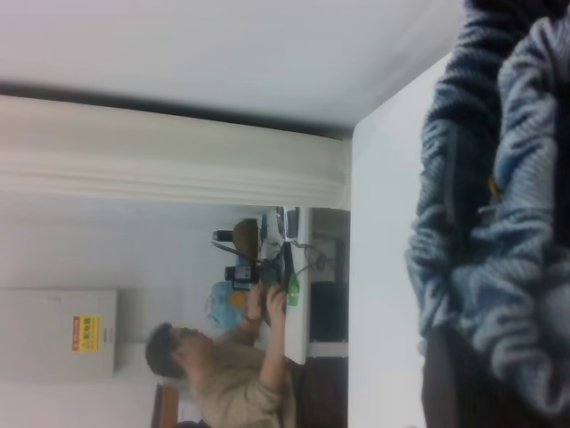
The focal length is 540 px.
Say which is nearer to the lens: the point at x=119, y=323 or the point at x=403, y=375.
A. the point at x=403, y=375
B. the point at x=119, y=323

A

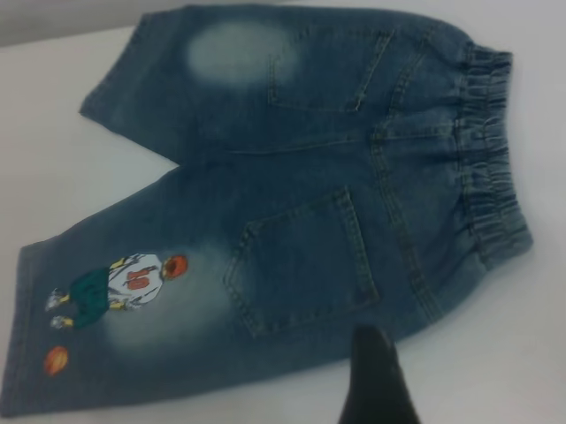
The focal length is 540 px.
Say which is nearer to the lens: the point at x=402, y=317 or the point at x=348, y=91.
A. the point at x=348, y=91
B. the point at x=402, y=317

B

